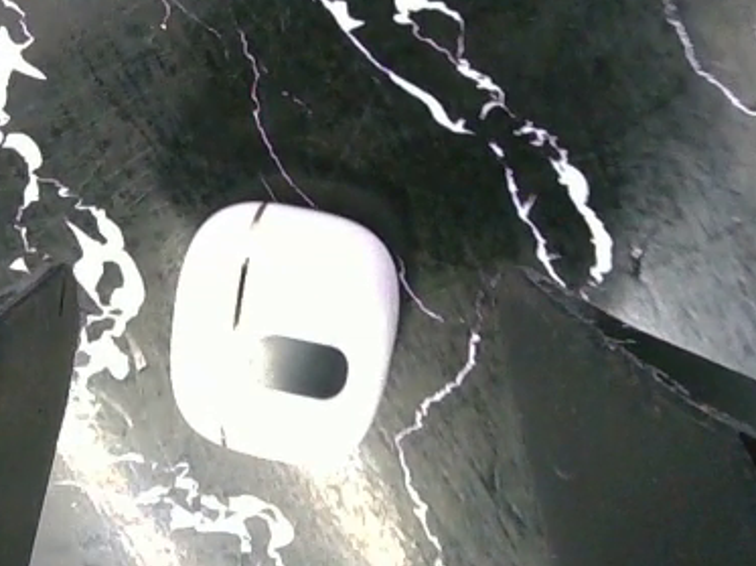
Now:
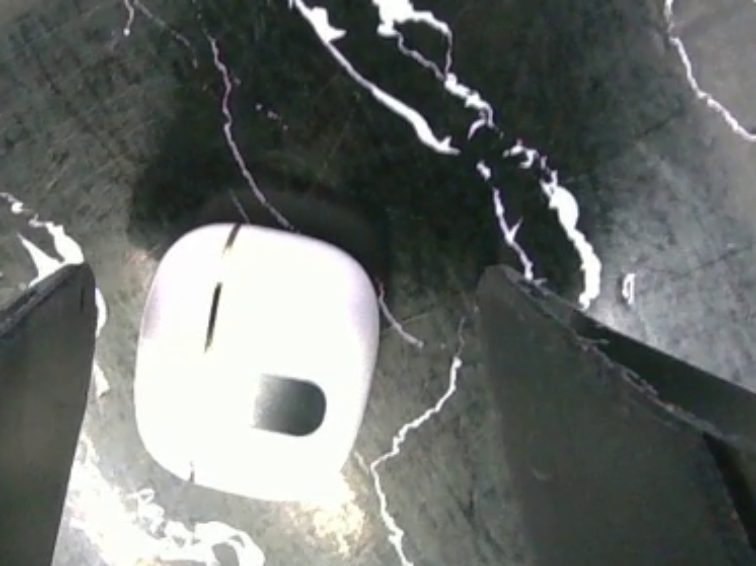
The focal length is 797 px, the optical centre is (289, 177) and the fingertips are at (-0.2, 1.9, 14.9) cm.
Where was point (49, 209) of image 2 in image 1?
[93, 194]
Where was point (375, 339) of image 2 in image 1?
[396, 313]
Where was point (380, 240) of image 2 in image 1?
[400, 218]
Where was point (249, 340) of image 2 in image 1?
[276, 313]
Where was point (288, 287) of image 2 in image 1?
[311, 259]
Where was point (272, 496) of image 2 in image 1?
[301, 469]
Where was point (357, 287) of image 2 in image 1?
[378, 262]
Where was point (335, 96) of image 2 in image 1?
[355, 82]
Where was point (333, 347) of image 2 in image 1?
[356, 319]
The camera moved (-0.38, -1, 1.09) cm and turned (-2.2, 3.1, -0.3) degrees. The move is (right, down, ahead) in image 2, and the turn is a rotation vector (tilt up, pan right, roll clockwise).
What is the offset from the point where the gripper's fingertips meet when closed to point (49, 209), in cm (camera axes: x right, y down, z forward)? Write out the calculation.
Match in image 1: (93, 194)
Lens distortion: small
With the camera's turn undone = (93, 194) rotated by (2.2, -3.1, 0.3) degrees = (47, 162)
Parallax in y = 162 - 209 = -47 px
Pixels from centre = 162 - 177 = -15 px
Depth = (focal length * move down - pixels from centre * move ahead) / parallax = (797 * (-1) - (-15) * 1.09) / (-47) = (-797 - (-16.35)) / (-47) = -780.65 / (-47) = 16.6 cm
Right of the camera = (x - centre x) * depth / focal length = (49 - 289) * 16.6 / 797 = -5.0 cm
Down from the camera = (y - centre y) * depth / focal length = (209 - 177) * 16.6 / 797 = 0.7 cm
Offset = (right, down, depth) - fingertips = (-5.0, 0.7, 16.6) - (-0.2, 1.9, 14.9) = (-4.8, -1.2, 1.7) cm
Would closing now pinch that exact spot? no
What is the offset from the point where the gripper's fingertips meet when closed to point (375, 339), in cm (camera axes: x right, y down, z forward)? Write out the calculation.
Match in image 1: (396, 313)
Lens distortion: small
With the camera's turn undone = (396, 313) rotated by (2.2, -3.1, 0.3) degrees = (351, 281)
Parallax in y = 281 - 339 = -58 px
Pixels from centre = 281 - 177 = 104 px
Depth = (focal length * move down - pixels from centre * move ahead) / parallax = (797 * (-1) - 104 * 1.09) / (-58) = (-797 - 113.36) / (-58) = -910.36 / (-58) = 15.7 cm
Right of the camera = (x - centre x) * depth / focal length = (375 - 289) * 15.7 / 797 = 1.7 cm
Down from the camera = (y - centre y) * depth / focal length = (339 - 177) * 15.7 / 797 = 3.2 cm
Offset = (right, down, depth) - fingertips = (1.7, 3.2, 15.7) - (-0.2, 1.9, 14.9) = (1.9, 1.3, 0.8) cm
Would closing now pinch that exact spot? maybe
